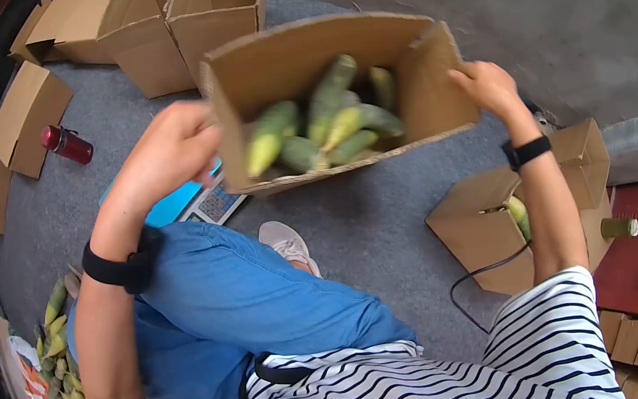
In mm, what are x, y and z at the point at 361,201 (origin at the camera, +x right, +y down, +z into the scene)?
(116, 4, 745)

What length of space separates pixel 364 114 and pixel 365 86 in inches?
2.99

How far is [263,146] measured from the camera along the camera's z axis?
1.516ft

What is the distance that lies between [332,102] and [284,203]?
0.332m

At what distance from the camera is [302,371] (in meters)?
0.310

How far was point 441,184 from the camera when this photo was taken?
31.10 inches

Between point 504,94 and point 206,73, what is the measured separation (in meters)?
0.377

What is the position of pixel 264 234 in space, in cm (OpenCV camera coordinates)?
(-14.1, 8.9, 69.4)

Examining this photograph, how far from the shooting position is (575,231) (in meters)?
0.206

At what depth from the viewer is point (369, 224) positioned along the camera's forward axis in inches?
29.36

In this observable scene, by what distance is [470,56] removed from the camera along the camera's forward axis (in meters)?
0.804

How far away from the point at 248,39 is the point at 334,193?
490mm

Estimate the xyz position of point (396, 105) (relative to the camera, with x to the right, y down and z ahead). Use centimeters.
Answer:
(16.6, -20.8, 56.4)

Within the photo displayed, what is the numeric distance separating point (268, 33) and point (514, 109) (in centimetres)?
33.1

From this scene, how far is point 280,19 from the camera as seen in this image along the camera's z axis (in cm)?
77.7

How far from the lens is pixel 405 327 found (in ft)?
1.332

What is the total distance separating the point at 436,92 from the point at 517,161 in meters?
0.211

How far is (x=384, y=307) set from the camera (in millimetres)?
403
